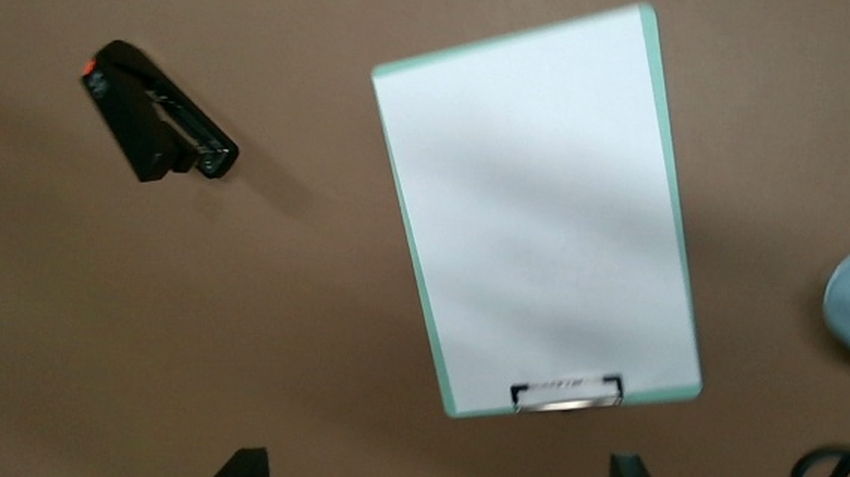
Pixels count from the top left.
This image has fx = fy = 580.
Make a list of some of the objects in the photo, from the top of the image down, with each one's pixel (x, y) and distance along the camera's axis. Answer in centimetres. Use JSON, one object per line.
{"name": "black stapler", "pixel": [159, 129], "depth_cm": 44.4}
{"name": "clipboard with white paper", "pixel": [534, 172], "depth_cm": 46.1}

